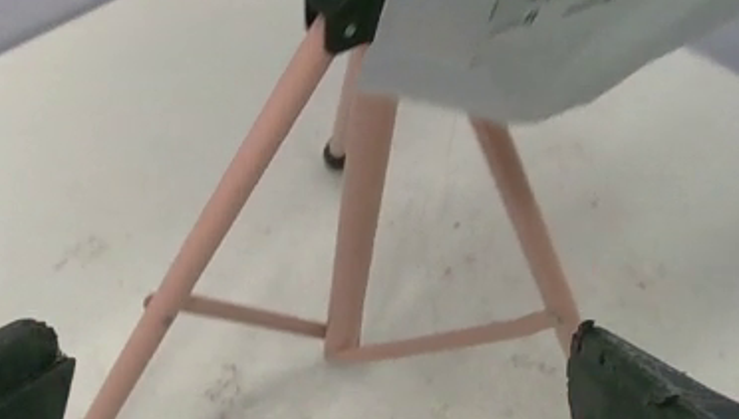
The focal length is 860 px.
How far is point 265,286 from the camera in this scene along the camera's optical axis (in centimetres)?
55.6

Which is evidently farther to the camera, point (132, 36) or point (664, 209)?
point (132, 36)

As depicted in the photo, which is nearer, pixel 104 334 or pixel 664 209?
pixel 104 334

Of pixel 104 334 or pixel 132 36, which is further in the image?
pixel 132 36

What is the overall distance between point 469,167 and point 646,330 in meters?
0.174

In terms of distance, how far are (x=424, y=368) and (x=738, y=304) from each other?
0.739 ft

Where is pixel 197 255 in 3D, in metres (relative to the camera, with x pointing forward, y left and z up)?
(0.354, 0.071, -0.019)

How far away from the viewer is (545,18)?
142 millimetres

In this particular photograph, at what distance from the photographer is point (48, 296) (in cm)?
53.4

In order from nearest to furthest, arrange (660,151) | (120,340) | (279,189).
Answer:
1. (120,340)
2. (279,189)
3. (660,151)

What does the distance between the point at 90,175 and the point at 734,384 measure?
45.2 cm

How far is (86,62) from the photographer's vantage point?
68.2 centimetres

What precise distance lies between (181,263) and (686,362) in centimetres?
34.8

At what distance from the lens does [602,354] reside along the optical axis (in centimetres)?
13.1

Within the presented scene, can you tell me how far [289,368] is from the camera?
1.702ft

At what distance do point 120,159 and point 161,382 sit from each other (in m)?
0.188

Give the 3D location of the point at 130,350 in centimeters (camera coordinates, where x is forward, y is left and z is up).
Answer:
(38.2, 10.8, -6.4)

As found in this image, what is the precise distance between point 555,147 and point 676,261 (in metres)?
0.127

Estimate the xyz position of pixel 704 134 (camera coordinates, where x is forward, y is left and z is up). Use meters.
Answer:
(0.697, -0.267, 0.060)

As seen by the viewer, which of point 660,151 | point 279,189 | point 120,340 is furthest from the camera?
point 660,151

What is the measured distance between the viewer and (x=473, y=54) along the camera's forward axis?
141mm

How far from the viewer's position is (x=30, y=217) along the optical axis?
1.882 feet

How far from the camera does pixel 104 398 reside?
1.295 feet
